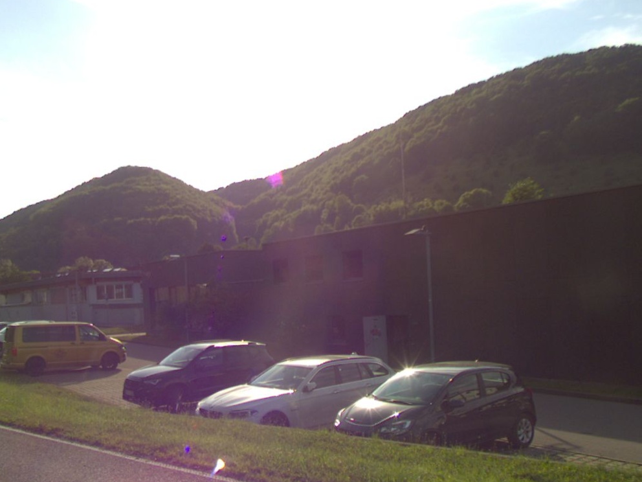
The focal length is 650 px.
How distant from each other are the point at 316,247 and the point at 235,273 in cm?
782

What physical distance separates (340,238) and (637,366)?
12.6 metres

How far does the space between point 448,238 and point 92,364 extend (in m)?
14.2

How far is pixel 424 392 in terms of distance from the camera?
1242 cm

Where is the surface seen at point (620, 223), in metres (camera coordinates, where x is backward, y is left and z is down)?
(-20.58, -8.48, -0.43)

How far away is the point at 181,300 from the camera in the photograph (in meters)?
40.7

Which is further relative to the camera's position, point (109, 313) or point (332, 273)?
point (109, 313)

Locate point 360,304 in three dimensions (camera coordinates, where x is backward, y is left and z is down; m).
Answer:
(-28.23, -1.64, 2.64)

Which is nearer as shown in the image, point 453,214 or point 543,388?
point 543,388

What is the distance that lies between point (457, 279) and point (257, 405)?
47.5 ft

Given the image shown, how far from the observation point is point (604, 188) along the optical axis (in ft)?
68.3

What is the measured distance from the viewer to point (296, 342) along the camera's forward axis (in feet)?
95.7

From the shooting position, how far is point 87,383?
840 inches

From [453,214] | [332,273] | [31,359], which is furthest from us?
[332,273]

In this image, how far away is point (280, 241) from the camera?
32.3 m

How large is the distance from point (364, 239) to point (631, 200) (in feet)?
34.1

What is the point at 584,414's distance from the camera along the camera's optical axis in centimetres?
1554

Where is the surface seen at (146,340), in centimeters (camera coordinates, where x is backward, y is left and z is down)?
(-3985, 1112, 615)

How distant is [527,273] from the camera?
22570 millimetres

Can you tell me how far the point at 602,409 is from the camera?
1623 centimetres

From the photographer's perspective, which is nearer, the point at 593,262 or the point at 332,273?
the point at 593,262

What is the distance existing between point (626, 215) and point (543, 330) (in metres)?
4.20

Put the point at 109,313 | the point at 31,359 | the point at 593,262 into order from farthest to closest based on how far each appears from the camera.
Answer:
the point at 109,313
the point at 31,359
the point at 593,262
